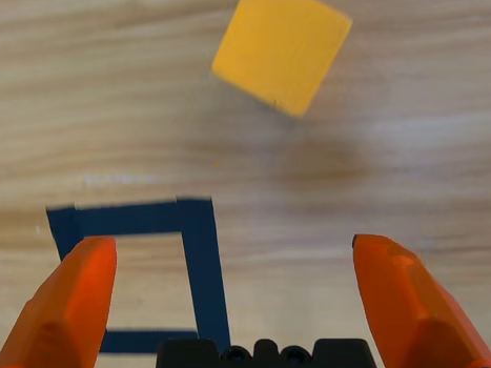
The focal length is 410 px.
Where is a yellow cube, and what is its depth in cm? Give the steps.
Pixel: (283, 39)
Endpoints: (231, 20), (328, 69)
Span in pixels = √((328 - 231)² + (69 - 20)²) = 109 px
True span ≈ 4.0 cm
Depth = focal length · true span / span in pixels = 410 · 4.0 / 109 = 15.0 cm
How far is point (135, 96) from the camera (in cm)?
20.8
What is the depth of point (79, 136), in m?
0.223
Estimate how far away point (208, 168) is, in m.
0.213
